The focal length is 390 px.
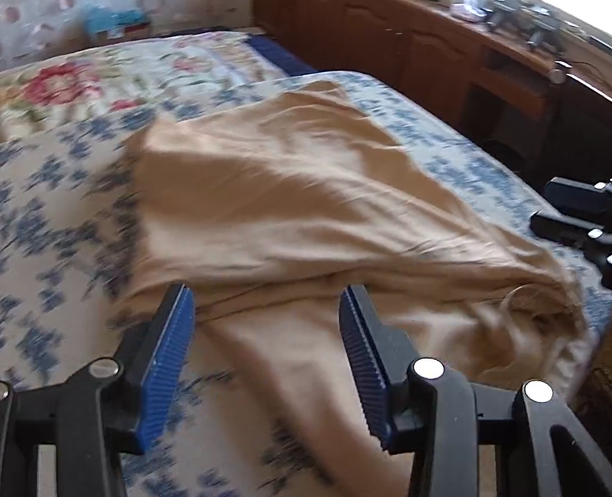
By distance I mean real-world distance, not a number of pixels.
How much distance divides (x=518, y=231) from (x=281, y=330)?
0.25 m

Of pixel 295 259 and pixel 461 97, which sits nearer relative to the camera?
pixel 295 259

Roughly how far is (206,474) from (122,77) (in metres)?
1.13

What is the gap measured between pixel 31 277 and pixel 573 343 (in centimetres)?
40.0

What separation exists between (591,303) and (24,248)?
1.548ft

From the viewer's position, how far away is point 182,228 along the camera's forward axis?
25.4cm

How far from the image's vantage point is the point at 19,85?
2.874 ft

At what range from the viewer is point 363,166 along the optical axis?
332mm

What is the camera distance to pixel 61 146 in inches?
12.47

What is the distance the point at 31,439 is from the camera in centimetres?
6.0

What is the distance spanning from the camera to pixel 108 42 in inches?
56.81

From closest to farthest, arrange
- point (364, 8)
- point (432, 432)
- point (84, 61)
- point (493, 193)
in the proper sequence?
point (432, 432) < point (493, 193) < point (84, 61) < point (364, 8)

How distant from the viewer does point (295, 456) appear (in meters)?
0.18

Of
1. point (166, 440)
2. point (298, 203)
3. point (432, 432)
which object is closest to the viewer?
point (432, 432)

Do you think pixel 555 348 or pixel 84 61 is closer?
pixel 555 348

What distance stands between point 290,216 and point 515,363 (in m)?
0.18

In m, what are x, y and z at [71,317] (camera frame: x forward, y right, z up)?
(0.208, -0.146, -0.048)

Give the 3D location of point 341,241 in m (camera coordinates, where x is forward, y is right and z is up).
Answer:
(0.244, 0.023, 0.004)

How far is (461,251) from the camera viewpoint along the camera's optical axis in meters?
0.25

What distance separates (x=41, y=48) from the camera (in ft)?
4.61

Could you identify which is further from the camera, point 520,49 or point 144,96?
point 520,49

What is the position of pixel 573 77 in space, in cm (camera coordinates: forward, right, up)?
(55.8, 53.1, 30.2)

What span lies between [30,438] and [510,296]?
26.0 centimetres
